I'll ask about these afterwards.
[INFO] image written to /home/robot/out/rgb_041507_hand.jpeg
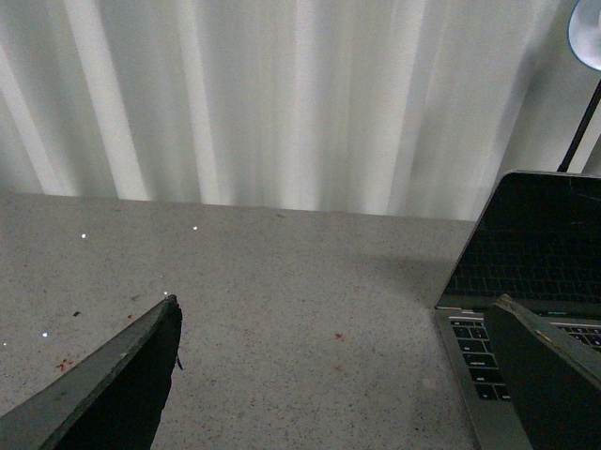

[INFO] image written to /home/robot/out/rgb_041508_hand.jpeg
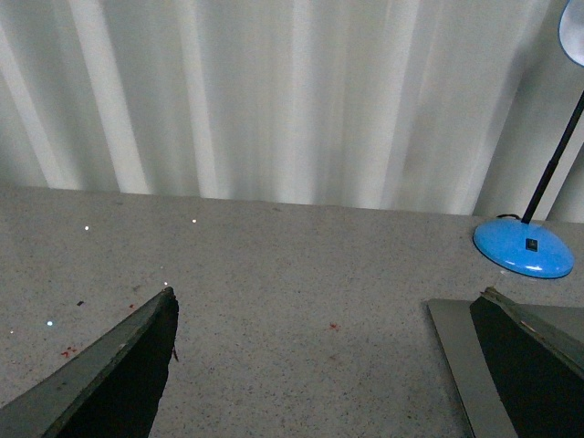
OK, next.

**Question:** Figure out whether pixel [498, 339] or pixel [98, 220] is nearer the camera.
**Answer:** Pixel [498, 339]

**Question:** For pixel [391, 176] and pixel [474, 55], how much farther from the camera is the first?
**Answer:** Around 0.092 metres

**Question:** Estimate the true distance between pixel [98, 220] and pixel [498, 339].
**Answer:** Around 0.630 metres

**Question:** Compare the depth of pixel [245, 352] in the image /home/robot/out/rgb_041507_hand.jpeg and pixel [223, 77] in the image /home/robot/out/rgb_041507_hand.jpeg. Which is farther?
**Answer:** Pixel [223, 77] in the image /home/robot/out/rgb_041507_hand.jpeg

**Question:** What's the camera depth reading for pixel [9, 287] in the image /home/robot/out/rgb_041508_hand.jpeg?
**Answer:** Around 0.452 metres

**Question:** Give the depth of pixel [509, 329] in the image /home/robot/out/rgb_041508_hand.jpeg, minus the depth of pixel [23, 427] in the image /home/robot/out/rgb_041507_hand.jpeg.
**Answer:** 0.027 metres

